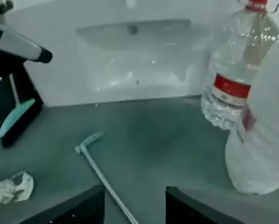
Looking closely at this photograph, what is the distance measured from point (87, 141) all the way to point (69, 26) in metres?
0.46

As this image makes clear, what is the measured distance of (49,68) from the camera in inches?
26.37

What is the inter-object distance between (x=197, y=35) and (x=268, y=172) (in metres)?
0.54

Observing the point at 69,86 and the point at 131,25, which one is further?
the point at 69,86

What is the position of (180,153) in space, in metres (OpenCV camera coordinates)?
(0.153, 0.155, 0.599)

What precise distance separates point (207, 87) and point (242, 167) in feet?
1.12

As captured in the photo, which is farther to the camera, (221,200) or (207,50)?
(207,50)

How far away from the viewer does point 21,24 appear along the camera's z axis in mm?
510

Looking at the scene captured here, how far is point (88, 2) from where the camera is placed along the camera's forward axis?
1.604 feet

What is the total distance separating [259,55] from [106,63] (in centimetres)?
57.8

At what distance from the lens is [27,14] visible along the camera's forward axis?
0.49 m

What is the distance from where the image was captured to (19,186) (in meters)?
0.46

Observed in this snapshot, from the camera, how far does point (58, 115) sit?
0.79 m

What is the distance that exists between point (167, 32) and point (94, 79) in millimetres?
382

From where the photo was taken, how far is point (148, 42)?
62.4 centimetres

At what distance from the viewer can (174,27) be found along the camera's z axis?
0.58 m

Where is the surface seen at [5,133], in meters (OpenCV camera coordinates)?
(-0.600, 0.101, 0.607)

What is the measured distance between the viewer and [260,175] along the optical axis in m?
0.40

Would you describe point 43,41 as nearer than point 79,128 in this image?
Yes

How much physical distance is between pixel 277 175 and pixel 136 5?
2.261 feet

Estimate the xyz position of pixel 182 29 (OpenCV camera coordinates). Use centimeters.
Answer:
(16.8, -31.9, 58.5)

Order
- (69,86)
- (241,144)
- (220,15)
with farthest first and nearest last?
(69,86) → (220,15) → (241,144)

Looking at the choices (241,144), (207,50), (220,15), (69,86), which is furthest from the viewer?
(69,86)
